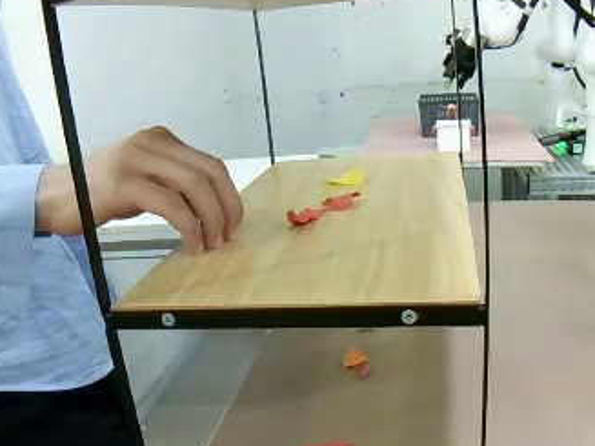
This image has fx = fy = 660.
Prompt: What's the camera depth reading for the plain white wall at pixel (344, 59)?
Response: 3.38 m.

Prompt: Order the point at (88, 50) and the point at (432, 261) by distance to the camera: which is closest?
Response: The point at (432, 261).

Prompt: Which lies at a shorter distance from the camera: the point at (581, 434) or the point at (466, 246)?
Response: The point at (466, 246).

